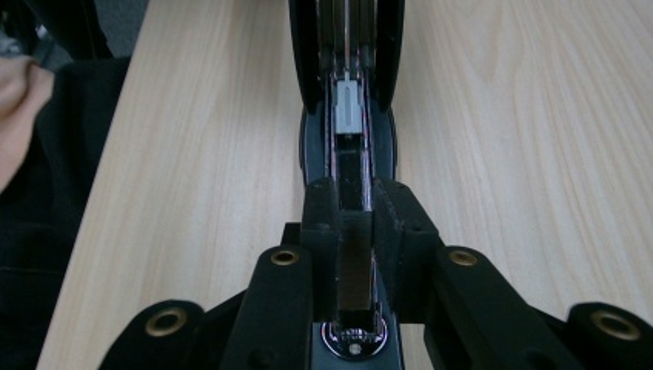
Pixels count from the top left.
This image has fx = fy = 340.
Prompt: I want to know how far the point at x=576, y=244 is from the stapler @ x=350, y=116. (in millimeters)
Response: 130 millimeters

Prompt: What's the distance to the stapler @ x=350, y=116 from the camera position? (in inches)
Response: 6.1 inches

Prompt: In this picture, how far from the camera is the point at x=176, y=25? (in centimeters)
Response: 24.4 centimeters

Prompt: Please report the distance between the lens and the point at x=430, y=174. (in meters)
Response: 0.186 meters

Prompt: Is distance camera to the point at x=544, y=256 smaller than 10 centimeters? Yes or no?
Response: no

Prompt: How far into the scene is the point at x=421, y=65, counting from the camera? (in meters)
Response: 0.216 meters

